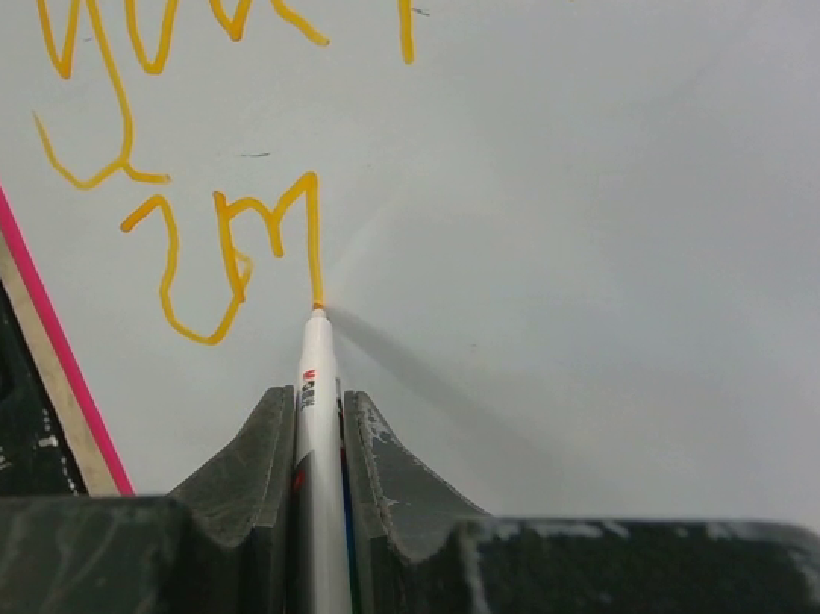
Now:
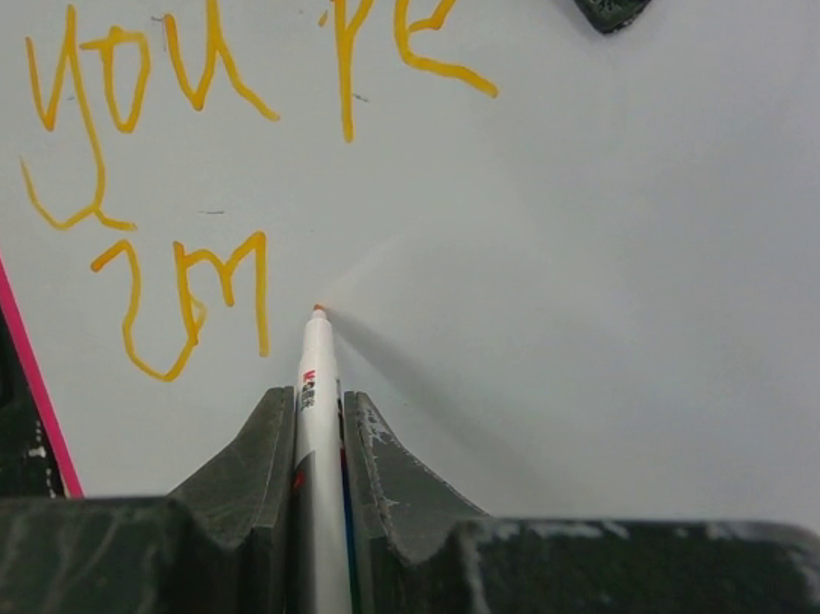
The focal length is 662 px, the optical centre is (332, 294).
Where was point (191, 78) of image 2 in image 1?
[227, 4]
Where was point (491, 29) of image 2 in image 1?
out of view
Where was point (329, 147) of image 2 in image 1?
[387, 70]
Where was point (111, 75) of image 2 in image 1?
[134, 8]
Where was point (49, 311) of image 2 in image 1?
[75, 282]
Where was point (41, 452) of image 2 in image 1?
[53, 441]
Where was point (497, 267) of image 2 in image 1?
[574, 185]
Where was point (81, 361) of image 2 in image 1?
[114, 333]
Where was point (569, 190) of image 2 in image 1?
[651, 94]
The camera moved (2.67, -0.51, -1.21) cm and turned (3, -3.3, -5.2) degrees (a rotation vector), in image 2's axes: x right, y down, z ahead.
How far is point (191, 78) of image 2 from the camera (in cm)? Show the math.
Same point in image 1: (227, 4)
Lens distortion: small
Without the rotation = (227, 4) rotated by (-3, 3.3, 5.2) degrees = (292, 40)
Shift in x = 292 - 191 = 101 px
Pixels from centre = 292 - 332 = -40 px
Depth = (focal length × move right - pixels from centre × move ahead) / shift = (662 × 2.67 - (-40) × (-1.21)) / 101 = (1767.54 - 48.4) / 101 = 1719.14 / 101 = 17.0 cm
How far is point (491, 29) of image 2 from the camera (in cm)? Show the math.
Same point in image 1: out of view, so can't triangulate
Depth ≈ 14.5 cm
